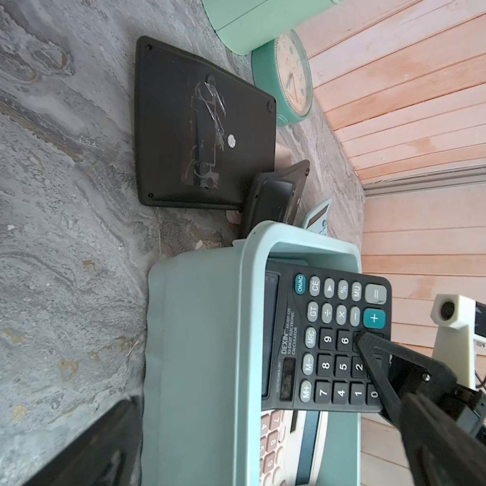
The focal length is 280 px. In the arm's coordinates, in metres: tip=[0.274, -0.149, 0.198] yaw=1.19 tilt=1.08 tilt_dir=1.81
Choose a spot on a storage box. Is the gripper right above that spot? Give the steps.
Storage box: pixel (198, 361)
Where the gripper would land: (56, 338)
Offset right in the picture ≈ 0.052 m
Offset up in the picture ≈ -0.014 m
Picture right, in the arm's axes = (cos(yaw), sin(yaw)) = (cos(1.19), sin(1.19)) = (0.372, 0.928)
Picture up, in the arm's axes = (-sin(yaw), cos(yaw)) = (-0.928, 0.372)
Move = offset right * picture right + offset up * picture up = 0.052 * (0.372, 0.928) + (-0.014) * (-0.928, 0.372) = (0.032, 0.043) m
Target = tip + move = (0.274, -0.149) + (0.032, 0.043) = (0.306, -0.106) m
Distance to move = sqrt(0.032^2 + 0.043^2) = 0.054 m
Lined up (within 0.02 m)? 0.054 >= 0.02, so no
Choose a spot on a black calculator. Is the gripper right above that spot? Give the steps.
Black calculator: pixel (331, 340)
Where the gripper would land: (56, 338)
Offset right in the picture ≈ 0.139 m
Offset up in the picture ≈ -0.010 m
Picture right, in the arm's axes = (cos(yaw), sin(yaw)) = (cos(1.19), sin(1.19)) = (0.372, 0.928)
Picture up, in the arm's axes = (-sin(yaw), cos(yaw)) = (-0.928, 0.372)
Move = offset right * picture right + offset up * picture up = 0.139 * (0.372, 0.928) + (-0.010) * (-0.928, 0.372) = (0.061, 0.125) m
Target = tip + move = (0.274, -0.149) + (0.061, 0.125) = (0.335, -0.024) m
Distance to move = sqrt(0.061^2 + 0.125^2) = 0.139 m
Lined up (within 0.02 m)? 0.139 >= 0.02, so no
